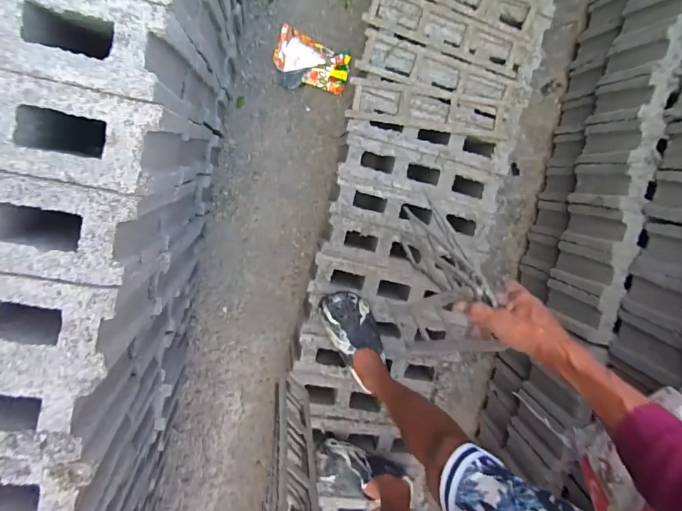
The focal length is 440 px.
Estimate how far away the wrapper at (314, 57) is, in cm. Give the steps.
Edges: (274, 50), (347, 80)
Real span ≈ 21.6 cm
Span in the image = sqrt((347 - 274)^2 + (80 - 50)^2) = 79 px
Depth = focal length * real span / span in the image = 440 * 21.6 / 79 = 120.3 cm
